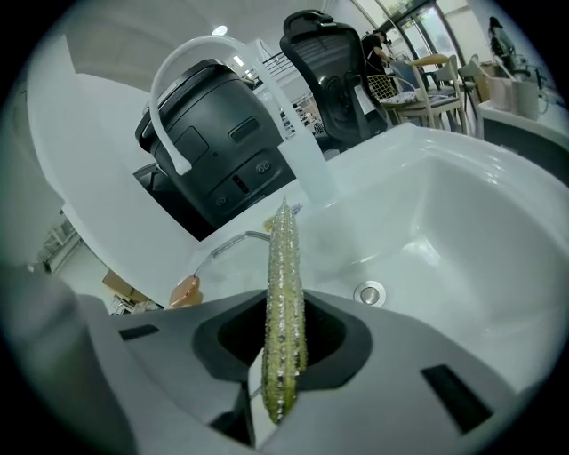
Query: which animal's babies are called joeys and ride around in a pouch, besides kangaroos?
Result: koalas, for example
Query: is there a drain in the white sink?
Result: yes, a round metal one
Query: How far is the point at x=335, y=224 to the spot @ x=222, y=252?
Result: 26.9cm
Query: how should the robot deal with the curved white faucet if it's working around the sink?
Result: keep the arm clear of the curved spout and don't pull or knock it.
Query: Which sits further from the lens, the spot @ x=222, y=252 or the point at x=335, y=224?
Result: the spot @ x=222, y=252
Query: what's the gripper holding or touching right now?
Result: it's at a long, bumpy, yellowish-green thing that looks a bit like a corn cob or a bitter melon.
